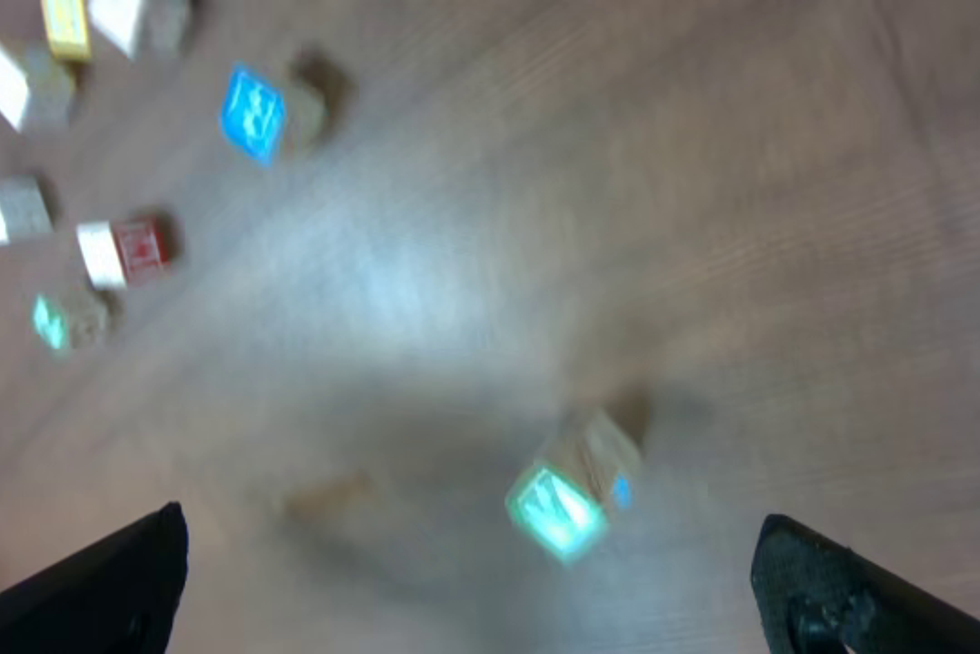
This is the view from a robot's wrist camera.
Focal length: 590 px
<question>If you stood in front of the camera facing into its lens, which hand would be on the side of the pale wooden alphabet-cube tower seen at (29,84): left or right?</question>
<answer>right</answer>
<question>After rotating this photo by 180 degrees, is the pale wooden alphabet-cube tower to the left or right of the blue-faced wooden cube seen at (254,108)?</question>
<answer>right</answer>
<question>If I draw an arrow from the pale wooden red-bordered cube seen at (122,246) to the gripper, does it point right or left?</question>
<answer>right</answer>
